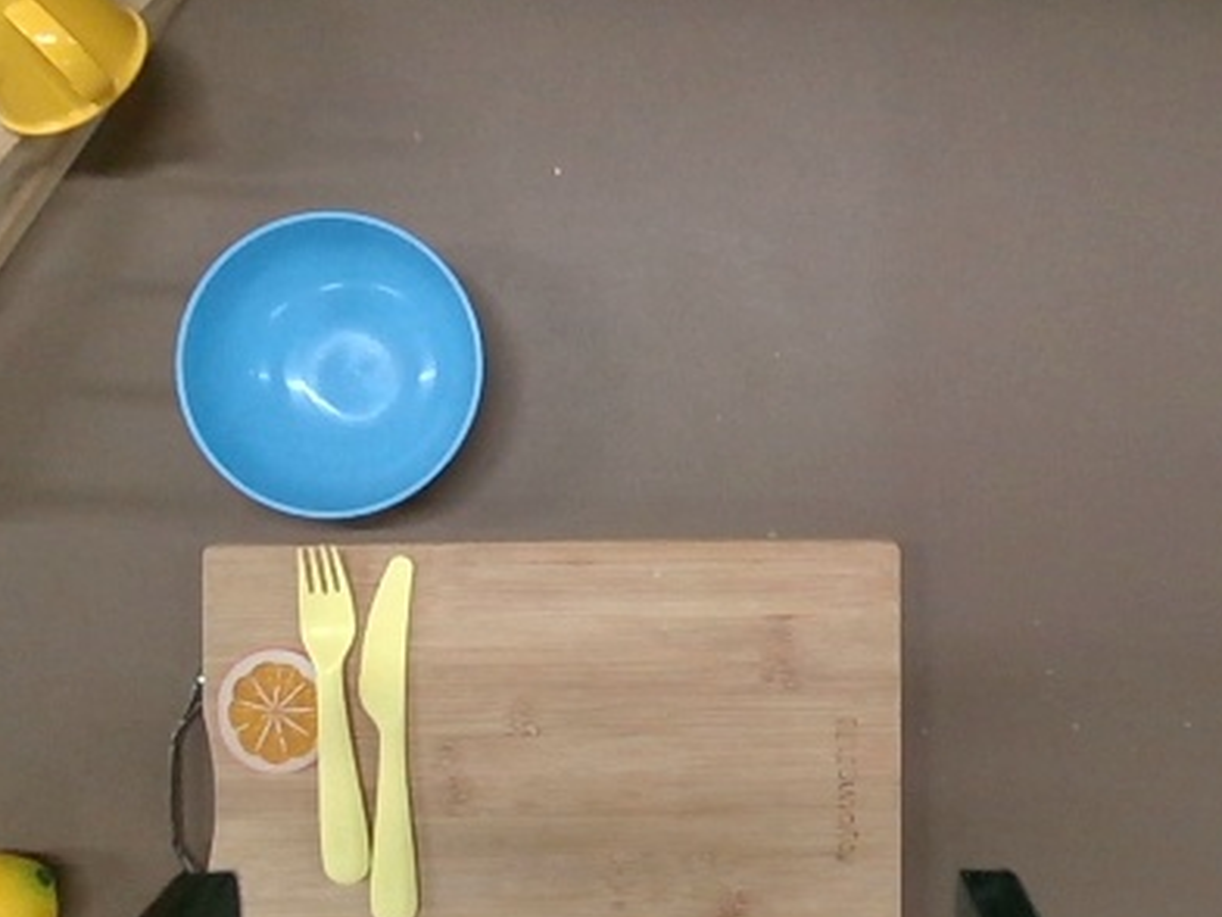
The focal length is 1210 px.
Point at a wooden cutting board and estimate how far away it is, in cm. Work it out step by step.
Position in the image: (656, 725)
Opposite edges: (216, 795), (899, 795)
Size in pixels = 899 - 216 = 683 px
True size: about 32.2 cm
Depth = focal length * true size / size in pixels = 1210 * 32.2 / 683 = 57.0 cm
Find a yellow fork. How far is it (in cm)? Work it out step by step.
Position in the image: (325, 584)
Opposite edges: (322, 546), (344, 879)
Size in pixels = sqrt((344 - 322)^2 + (879 - 546)^2) = 334 px
True size: about 15.6 cm
Depth = focal length * true size / size in pixels = 1210 * 15.6 / 334 = 56.5 cm
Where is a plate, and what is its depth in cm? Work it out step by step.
Position in the image: (331, 363)
Opposite edges: (330, 213), (330, 516)
Size in pixels = 516 - 213 = 303 px
True size: about 13.5 cm
Depth = focal length * true size / size in pixels = 1210 * 13.5 / 303 = 53.9 cm
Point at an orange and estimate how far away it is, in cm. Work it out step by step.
Position in the image: (269, 715)
Opposite edges: (266, 650), (266, 771)
Size in pixels = 771 - 650 = 121 px
True size: about 5.7 cm
Depth = focal length * true size / size in pixels = 1210 * 5.7 / 121 = 57.0 cm
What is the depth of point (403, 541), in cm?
58.2
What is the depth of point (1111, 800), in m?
0.59
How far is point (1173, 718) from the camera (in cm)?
58.8
